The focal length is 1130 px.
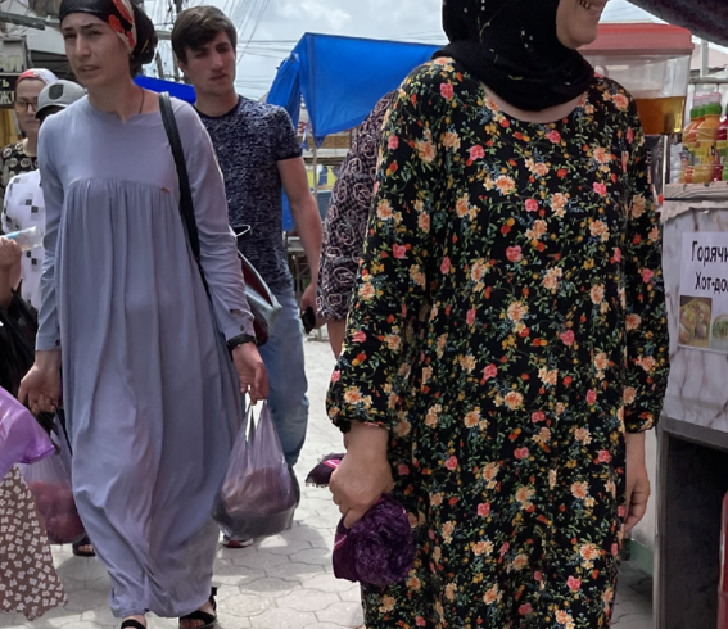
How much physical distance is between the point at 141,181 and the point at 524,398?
68.7 inches

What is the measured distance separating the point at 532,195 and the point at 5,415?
50.6 inches

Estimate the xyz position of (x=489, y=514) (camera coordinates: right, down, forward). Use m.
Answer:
(0.24, 0.38, 2.11)

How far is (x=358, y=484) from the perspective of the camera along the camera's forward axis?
2063 millimetres

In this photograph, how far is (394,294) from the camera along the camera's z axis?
6.80ft

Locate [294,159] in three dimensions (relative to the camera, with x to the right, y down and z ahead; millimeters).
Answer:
(-263, -588, 4433)

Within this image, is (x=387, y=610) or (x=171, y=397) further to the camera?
(x=171, y=397)

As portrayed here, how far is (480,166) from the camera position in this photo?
2.07 metres

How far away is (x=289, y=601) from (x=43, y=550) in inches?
52.4

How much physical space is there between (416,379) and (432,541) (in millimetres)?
320

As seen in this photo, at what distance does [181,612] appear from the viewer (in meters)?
3.54

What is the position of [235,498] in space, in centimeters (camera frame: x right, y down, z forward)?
(-41, 59, 356)

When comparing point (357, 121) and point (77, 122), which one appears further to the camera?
point (357, 121)

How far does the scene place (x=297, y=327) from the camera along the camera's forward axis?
15.3 feet

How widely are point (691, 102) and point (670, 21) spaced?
102 centimetres

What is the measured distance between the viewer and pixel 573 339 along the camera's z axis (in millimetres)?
2092

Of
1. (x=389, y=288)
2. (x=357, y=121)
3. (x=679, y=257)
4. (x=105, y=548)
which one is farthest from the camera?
(x=357, y=121)

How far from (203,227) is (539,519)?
68.8 inches

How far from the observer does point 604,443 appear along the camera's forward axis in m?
2.13

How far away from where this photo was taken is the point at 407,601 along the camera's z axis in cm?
226

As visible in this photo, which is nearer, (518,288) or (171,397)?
(518,288)

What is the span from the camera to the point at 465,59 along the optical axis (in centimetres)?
213

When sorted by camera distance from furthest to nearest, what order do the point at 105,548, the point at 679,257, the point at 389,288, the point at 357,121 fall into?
the point at 357,121 → the point at 105,548 → the point at 679,257 → the point at 389,288
